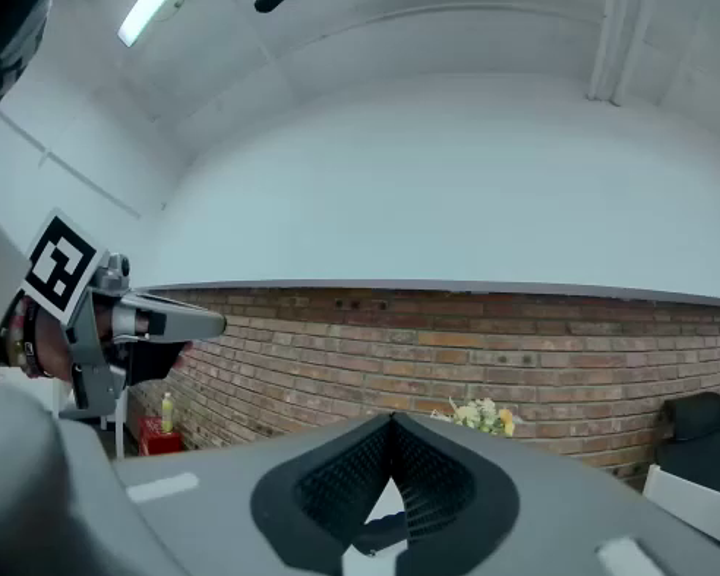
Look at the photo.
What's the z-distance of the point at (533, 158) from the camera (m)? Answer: 0.691 meters
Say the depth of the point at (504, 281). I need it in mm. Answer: 585 millimeters
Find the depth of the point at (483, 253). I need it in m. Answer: 0.639 meters
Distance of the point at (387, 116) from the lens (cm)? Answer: 111.6 centimeters
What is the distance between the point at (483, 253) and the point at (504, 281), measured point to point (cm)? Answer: 11.4 centimeters
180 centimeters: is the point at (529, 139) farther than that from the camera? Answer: No
